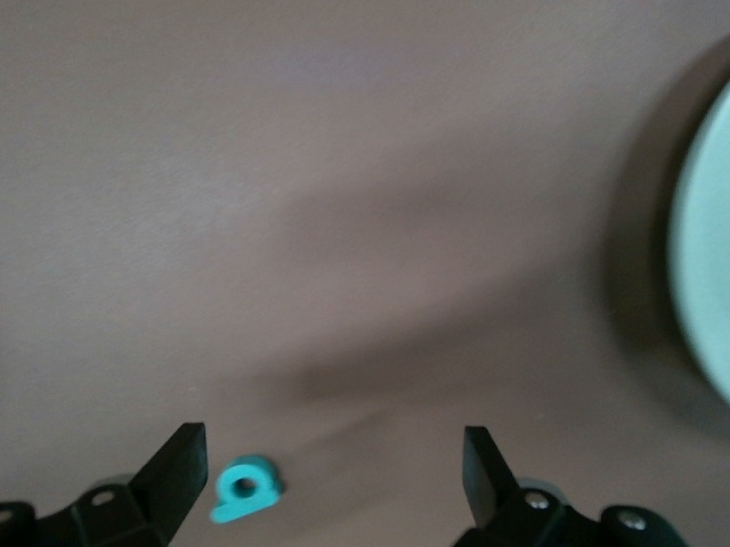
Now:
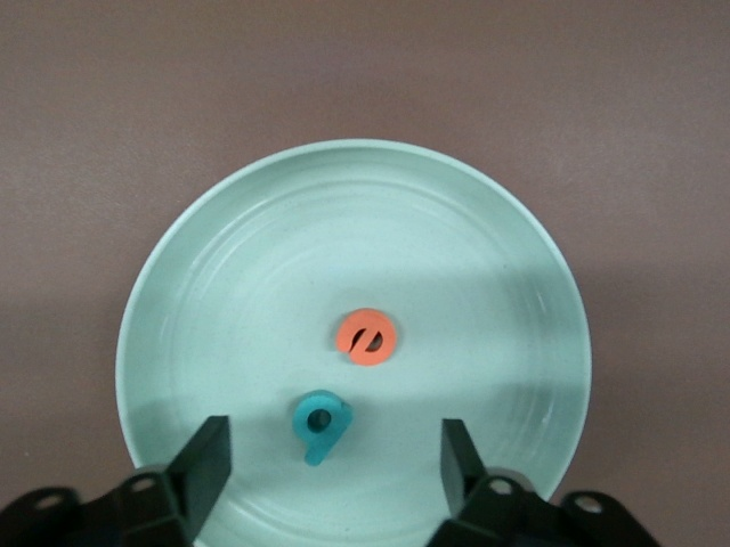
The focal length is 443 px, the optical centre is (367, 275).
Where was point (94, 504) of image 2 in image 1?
on the gripper
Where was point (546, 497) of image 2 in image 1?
on the gripper
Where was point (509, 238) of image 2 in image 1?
out of view
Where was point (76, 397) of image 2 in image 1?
[579, 347]
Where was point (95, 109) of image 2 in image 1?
[527, 41]
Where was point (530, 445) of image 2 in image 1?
out of view
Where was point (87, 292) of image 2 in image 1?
[565, 239]
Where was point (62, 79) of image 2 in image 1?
[485, 21]
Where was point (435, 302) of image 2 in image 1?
out of view
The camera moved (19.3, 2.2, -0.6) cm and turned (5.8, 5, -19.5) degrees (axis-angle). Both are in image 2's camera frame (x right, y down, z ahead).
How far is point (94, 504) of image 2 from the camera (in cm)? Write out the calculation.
Match in image 1: it moves with the camera, so can't triangulate
Depth ≈ 10.9 cm
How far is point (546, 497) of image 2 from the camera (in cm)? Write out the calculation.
Match in image 1: it moves with the camera, so can't triangulate
Depth ≈ 19.2 cm
